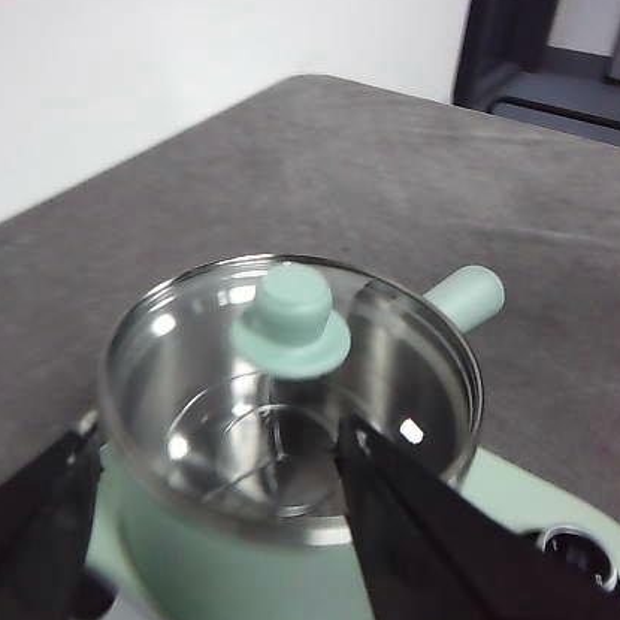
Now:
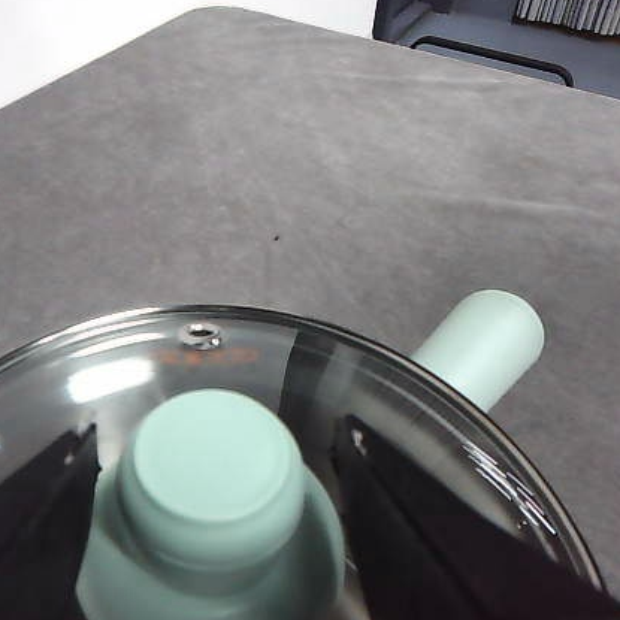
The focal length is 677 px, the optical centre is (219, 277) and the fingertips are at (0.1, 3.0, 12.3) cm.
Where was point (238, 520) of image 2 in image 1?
[306, 303]
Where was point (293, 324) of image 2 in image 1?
[339, 267]
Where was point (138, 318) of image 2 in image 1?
[260, 259]
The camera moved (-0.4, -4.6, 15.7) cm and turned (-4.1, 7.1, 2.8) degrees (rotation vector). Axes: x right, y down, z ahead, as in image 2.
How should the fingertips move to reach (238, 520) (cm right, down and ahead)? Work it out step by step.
Match in image 1: (306, 303)
Lens distortion: small
With the camera's turn undone = (306, 303) rotated by (4.1, -7.1, -2.8) degrees = (222, 252)
Parallax in y = 252 - 520 = -268 px
Pixels from centre = 252 - 277 = -25 px
Depth = (focal length × move down - pixels from centre × move ahead) / parallax = (677 × (-4.6) - (-25) × 15.7) / (-268) = (-3114.2 - (-392.5)) / (-268) = -2721.7 / (-268) = 10.2 cm
Right of the camera = (x - centre x) × depth / focal length = (238 - 219) × 10.2 / 677 = 0.3 cm
Down from the camera = (y - centre y) × depth / focal length = (520 - 277) × 10.2 / 677 = 3.7 cm
From the fingertips = (right, down, depth) - fingertips = (0.3, 3.7, 10.2) - (0.1, 3.0, 12.3) = (0.2, 0.7, -2.1) cm
Between the fingers? yes
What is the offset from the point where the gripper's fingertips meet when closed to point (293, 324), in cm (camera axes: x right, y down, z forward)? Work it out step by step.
Match in image 1: (339, 267)
Lens distortion: small
With the camera's turn undone = (339, 267) rotated by (4.1, -7.1, -2.8) degrees = (252, 215)
Parallax in y = 215 - 324 = -109 px
Pixels from centre = 215 - 277 = -62 px
Depth = (focal length × move down - pixels from centre × move ahead) / parallax = (677 × (-4.6) - (-62) × 15.7) / (-109) = (-3114.2 - (-973.4)) / (-109) = -2140.8 / (-109) = 19.6 cm
Right of the camera = (x - centre x) × depth / focal length = (293 - 219) × 19.6 / 677 = 2.1 cm
Down from the camera = (y - centre y) × depth / focal length = (324 - 277) × 19.6 / 677 = 1.4 cm
From the fingertips = (right, down, depth) - fingertips = (2.1, 1.4, 19.6) - (0.1, 3.0, 12.3) = (2.0, -1.6, 7.3) cm
Between the fingers? no
